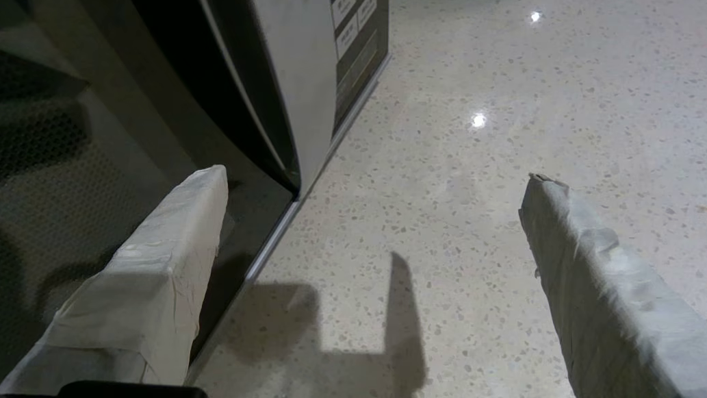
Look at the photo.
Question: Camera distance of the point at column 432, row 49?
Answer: The depth is 0.332 metres.

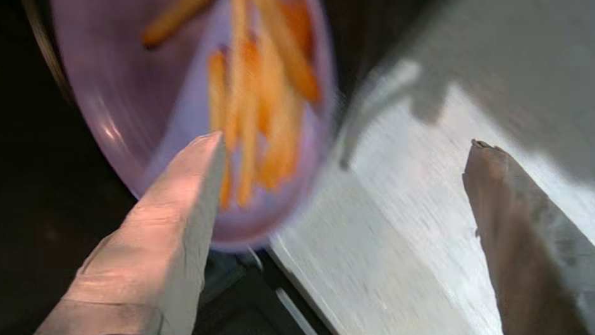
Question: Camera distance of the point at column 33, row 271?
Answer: The depth is 0.289 metres.

